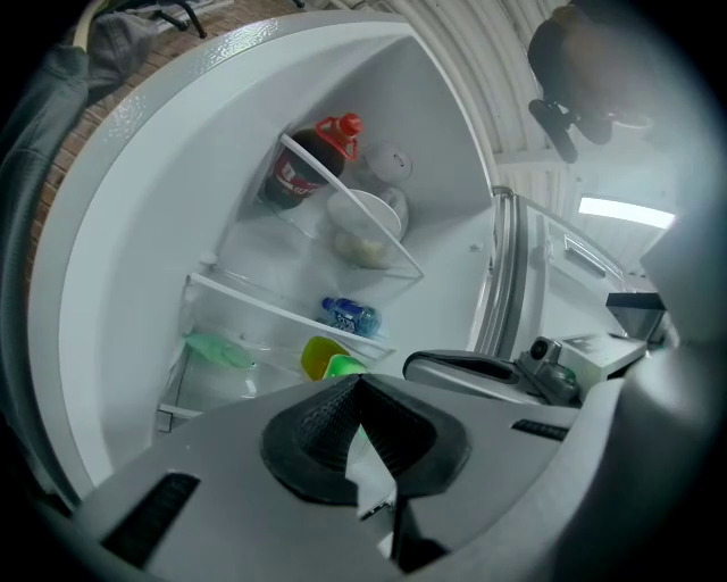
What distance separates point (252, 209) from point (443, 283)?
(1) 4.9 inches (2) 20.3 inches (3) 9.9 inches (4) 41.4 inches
2
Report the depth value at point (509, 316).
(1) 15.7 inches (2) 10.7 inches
2
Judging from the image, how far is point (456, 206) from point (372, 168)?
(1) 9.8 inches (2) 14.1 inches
1
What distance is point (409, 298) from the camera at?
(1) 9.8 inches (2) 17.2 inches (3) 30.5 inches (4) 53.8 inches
2
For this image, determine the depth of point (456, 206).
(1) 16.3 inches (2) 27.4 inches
1
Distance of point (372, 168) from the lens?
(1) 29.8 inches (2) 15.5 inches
2
